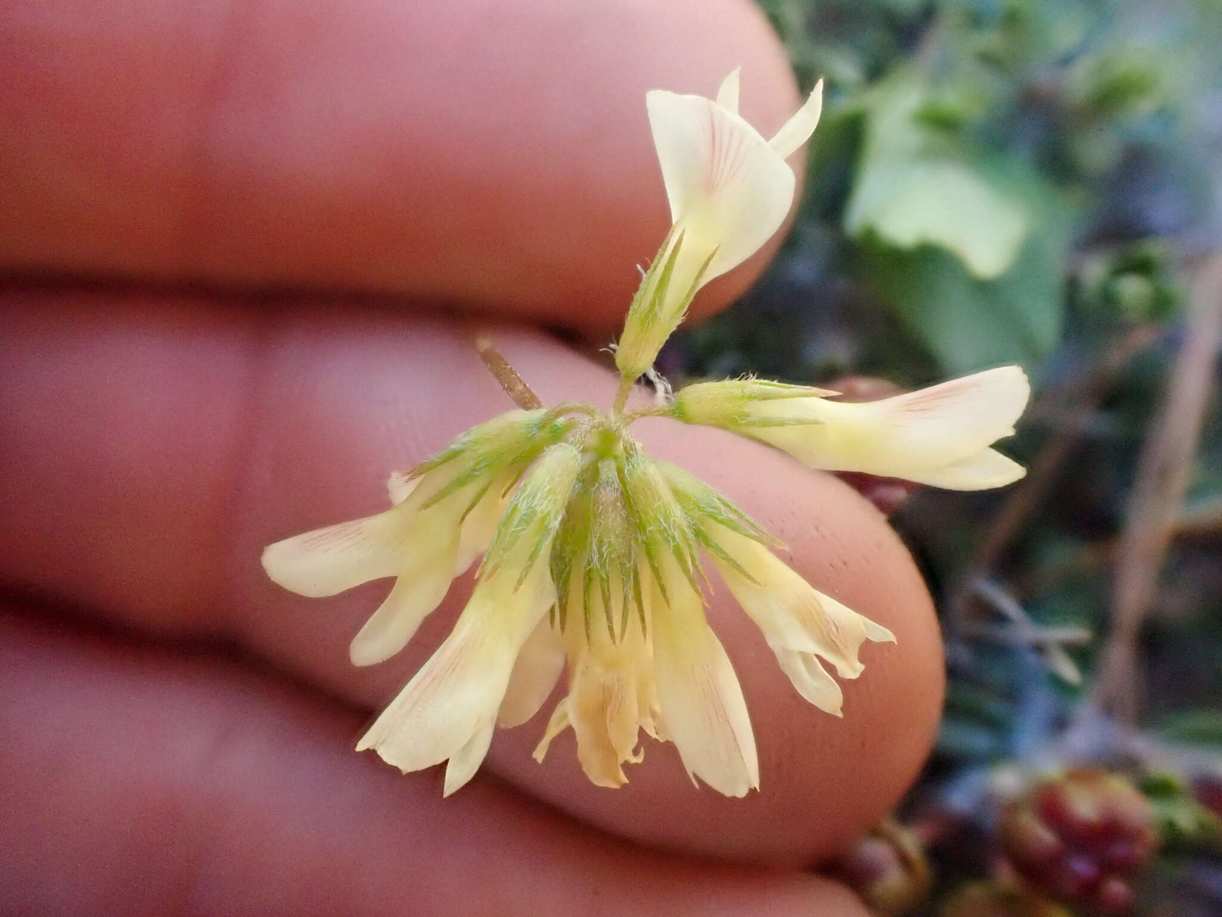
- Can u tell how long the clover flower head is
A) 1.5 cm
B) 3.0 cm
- B
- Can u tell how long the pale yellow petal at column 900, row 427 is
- 1.0 cm.
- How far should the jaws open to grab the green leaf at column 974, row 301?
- 1.1 cm.
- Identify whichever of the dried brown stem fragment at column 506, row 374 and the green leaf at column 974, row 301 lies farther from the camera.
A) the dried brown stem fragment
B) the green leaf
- B
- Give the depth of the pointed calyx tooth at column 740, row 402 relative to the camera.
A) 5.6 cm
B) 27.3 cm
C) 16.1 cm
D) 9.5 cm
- A
